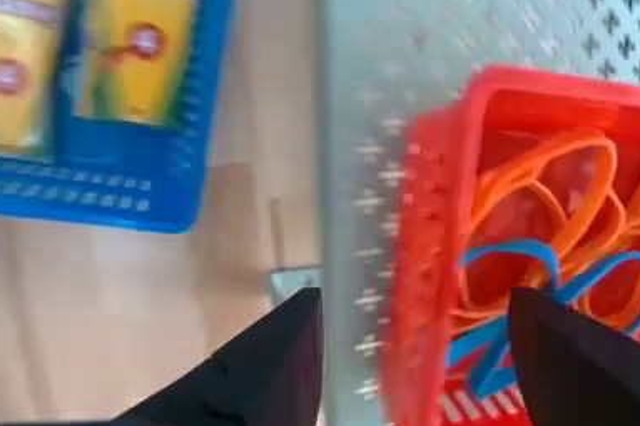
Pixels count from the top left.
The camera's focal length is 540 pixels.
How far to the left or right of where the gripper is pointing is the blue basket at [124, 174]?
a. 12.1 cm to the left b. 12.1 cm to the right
a.
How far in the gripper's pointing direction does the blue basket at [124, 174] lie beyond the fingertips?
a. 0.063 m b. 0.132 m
b.
